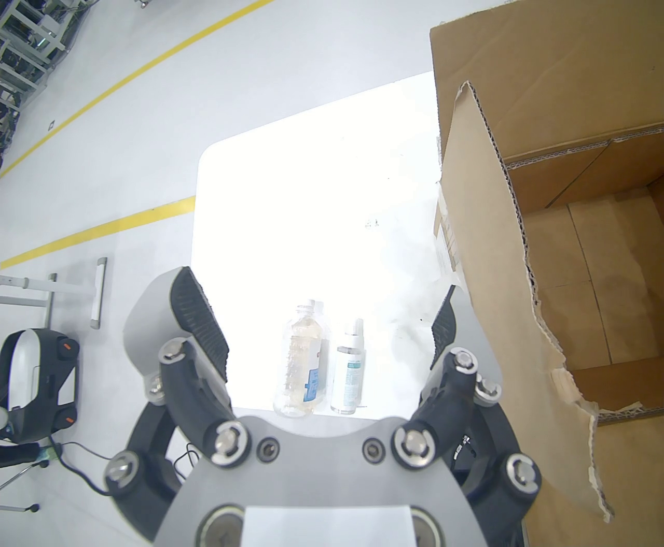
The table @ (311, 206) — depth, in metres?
0.448
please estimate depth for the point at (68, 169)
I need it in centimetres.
195.4
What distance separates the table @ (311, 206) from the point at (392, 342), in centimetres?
27.0
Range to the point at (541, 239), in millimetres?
335
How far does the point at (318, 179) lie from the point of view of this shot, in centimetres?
44.5
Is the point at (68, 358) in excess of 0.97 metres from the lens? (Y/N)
Y
